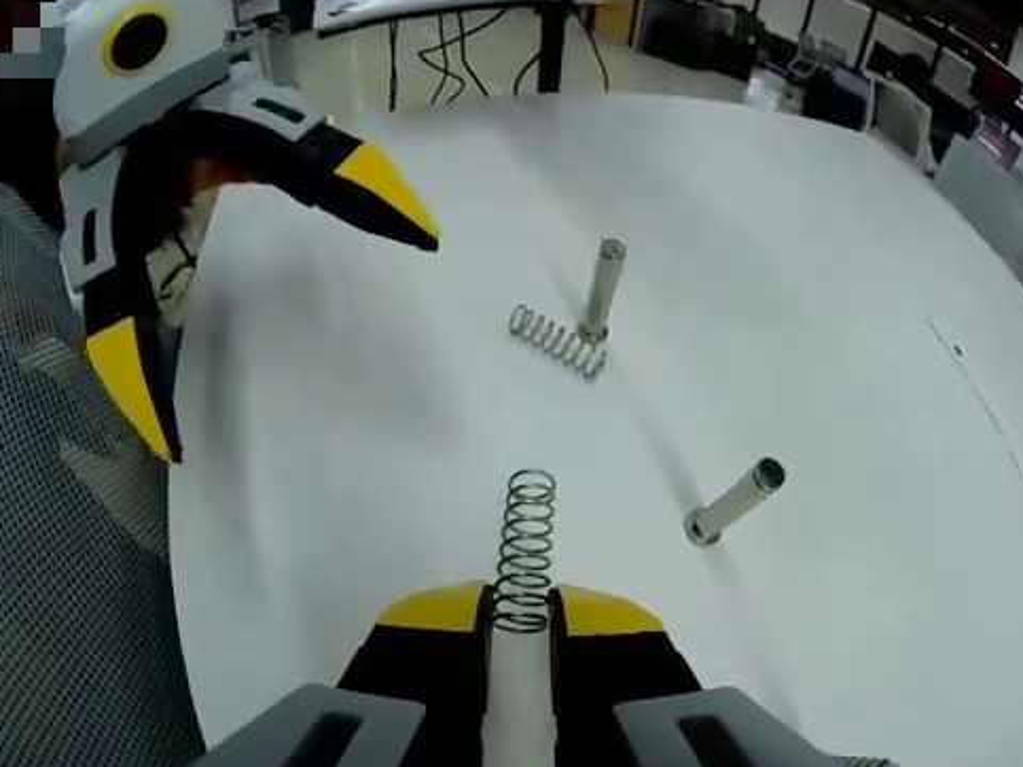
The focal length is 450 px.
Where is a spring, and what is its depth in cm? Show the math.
Location: (528, 325)
Endpoints: (514, 313), (602, 367)
Size in the image = sqrt((602 - 514)^2 + (367 - 313)^2) = 103 px
True size: about 5.3 cm
Depth = focal length * true size / size in the image = 450 * 5.3 / 103 = 23.2 cm
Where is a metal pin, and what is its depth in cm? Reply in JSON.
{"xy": [708, 522], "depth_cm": 16.1}
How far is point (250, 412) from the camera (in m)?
0.198
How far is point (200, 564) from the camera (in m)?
0.153
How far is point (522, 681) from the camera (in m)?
0.139
